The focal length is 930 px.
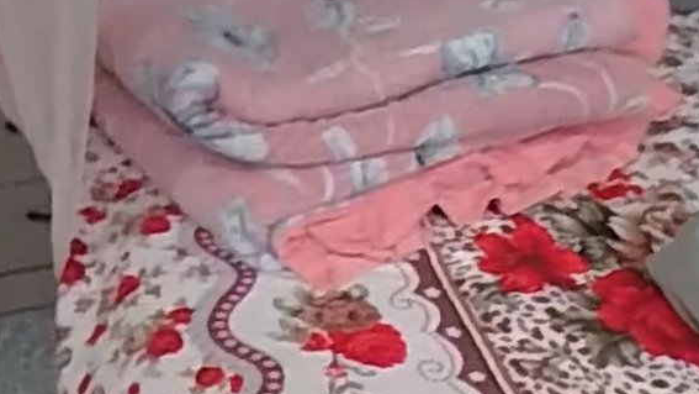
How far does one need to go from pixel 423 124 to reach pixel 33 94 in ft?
0.92

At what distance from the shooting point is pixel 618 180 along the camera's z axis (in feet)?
2.61

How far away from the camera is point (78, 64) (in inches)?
25.43

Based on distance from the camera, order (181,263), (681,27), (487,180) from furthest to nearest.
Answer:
(681,27) > (487,180) > (181,263)

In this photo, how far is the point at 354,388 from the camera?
0.57 metres

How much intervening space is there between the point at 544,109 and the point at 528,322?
0.20m

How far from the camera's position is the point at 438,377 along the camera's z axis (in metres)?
0.59

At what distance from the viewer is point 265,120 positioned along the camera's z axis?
67.1cm

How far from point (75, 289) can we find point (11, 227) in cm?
64.5

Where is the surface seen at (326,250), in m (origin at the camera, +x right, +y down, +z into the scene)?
(-0.017, 0.038, 0.677)

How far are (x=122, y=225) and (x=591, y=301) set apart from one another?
1.171ft

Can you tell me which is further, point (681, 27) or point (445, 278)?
point (681, 27)

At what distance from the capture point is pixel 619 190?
2.583ft

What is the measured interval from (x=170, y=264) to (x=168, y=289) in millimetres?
26

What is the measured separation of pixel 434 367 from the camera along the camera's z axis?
591 millimetres

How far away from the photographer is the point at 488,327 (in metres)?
0.63

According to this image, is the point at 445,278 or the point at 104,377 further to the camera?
the point at 445,278

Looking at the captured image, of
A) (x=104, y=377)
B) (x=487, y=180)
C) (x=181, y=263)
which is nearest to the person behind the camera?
(x=104, y=377)

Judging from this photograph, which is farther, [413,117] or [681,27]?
[681,27]

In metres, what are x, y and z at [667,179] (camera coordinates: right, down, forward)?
(0.278, -0.015, 0.802)

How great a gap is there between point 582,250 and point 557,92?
0.449 feet

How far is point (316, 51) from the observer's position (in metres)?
0.75

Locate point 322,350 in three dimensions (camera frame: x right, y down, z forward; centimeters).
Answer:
(-1.7, 9.8, 60.0)
